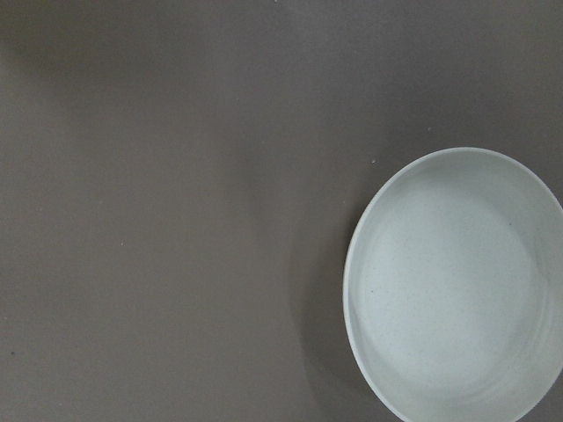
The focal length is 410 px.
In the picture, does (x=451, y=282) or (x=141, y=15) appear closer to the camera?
(x=141, y=15)

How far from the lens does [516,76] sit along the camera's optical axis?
33.3cm

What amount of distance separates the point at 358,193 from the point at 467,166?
83 millimetres

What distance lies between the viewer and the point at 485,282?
1.027 ft

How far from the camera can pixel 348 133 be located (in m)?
0.286

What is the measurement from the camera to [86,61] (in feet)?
0.776

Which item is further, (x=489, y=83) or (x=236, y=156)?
(x=489, y=83)

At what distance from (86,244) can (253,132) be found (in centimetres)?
12.1

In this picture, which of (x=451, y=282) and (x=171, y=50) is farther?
(x=451, y=282)

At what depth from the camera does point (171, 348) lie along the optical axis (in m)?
0.245

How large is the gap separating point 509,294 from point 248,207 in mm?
219

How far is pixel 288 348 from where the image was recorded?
267 millimetres

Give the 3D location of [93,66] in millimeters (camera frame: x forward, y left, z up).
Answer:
(237, 109, 86)

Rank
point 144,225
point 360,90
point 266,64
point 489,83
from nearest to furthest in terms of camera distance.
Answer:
1. point 144,225
2. point 266,64
3. point 360,90
4. point 489,83

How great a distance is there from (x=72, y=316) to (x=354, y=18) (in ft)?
0.873

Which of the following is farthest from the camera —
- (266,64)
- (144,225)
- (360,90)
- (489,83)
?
(489,83)

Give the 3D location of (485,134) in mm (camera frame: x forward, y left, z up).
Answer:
(323, -160, 62)

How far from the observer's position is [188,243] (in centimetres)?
25.0

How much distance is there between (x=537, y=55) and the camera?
340 millimetres

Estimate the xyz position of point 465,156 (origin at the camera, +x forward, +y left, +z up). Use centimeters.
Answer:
(28.7, -12.9, 4.0)

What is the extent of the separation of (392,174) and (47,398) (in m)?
0.257

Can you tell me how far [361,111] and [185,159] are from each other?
0.128 meters

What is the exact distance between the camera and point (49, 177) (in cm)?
22.9
